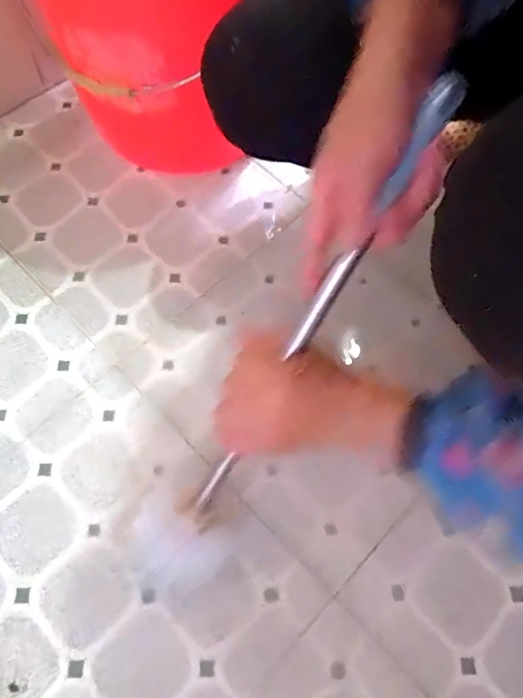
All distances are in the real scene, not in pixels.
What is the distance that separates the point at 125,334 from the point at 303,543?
266 millimetres

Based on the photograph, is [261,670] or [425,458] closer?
[425,458]

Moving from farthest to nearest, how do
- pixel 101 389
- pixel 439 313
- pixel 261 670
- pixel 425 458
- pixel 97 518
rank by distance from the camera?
pixel 439 313 → pixel 101 389 → pixel 97 518 → pixel 261 670 → pixel 425 458

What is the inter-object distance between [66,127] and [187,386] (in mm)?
374

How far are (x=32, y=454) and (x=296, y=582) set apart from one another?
263mm

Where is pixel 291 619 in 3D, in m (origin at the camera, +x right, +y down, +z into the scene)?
(0.025, 0.223, 0.407)

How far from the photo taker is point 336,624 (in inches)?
16.05

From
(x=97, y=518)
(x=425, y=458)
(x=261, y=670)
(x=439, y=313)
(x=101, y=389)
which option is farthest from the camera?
(x=439, y=313)

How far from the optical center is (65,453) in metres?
0.454

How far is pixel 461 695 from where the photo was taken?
1.276ft

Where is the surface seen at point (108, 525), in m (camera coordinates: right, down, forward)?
(-0.134, 0.155, 0.432)

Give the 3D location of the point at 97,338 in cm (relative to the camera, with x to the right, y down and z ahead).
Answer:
(-16.7, -1.0, 50.1)

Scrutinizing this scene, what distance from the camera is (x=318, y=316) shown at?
1.087ft

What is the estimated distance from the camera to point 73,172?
57.3 centimetres

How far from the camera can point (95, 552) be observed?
1.389 feet

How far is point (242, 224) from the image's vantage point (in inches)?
22.40

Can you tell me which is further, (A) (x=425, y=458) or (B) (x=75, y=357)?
(B) (x=75, y=357)

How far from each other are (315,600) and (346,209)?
1.040 ft

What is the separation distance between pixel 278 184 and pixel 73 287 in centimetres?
26.4

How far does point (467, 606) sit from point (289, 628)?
152 mm

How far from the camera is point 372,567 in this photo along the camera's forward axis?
425mm

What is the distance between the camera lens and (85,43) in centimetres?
42.8

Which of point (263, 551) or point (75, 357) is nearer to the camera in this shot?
point (263, 551)
